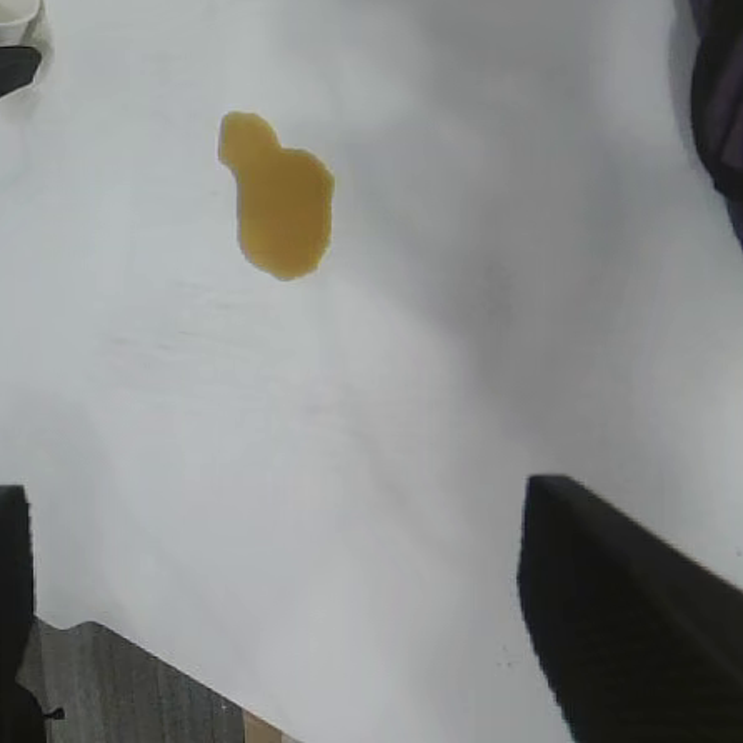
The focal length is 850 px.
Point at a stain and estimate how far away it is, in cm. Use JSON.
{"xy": [282, 184], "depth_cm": 35.9}
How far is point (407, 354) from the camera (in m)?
0.33
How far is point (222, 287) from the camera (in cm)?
39.0
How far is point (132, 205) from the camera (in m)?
0.42
